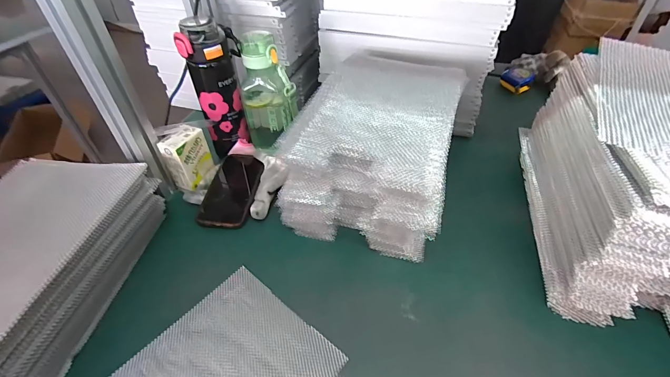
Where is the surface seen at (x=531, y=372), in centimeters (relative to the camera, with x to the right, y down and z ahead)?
(22.6, 21.2, 38.1)

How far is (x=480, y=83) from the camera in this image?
0.635 meters

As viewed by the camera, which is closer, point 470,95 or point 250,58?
point 250,58

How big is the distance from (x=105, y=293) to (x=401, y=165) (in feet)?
1.382

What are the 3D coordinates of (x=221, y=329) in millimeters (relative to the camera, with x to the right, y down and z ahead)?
(-140, 175, 409)

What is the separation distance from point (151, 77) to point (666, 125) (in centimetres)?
91.7

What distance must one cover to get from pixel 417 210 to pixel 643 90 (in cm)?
35.3

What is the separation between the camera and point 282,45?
2.089 ft

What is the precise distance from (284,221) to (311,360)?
204 millimetres

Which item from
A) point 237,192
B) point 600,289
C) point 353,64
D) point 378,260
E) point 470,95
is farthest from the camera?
point 237,192

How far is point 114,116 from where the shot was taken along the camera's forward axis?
0.477m

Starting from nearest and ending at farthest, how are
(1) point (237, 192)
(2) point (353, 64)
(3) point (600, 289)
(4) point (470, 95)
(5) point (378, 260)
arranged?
1. (3) point (600, 289)
2. (5) point (378, 260)
3. (2) point (353, 64)
4. (4) point (470, 95)
5. (1) point (237, 192)

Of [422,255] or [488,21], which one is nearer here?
[422,255]

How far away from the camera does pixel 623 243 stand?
1.101ft

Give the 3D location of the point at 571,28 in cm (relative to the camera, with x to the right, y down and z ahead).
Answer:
(123.2, -83.2, 172.2)

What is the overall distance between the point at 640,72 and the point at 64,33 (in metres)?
0.768

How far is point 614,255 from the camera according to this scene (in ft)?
1.130

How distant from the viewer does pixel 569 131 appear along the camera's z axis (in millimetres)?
474

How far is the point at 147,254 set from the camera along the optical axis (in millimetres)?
496

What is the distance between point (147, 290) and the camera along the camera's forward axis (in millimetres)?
467

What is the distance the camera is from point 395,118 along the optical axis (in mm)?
445

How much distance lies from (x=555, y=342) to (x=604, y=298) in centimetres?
7.6
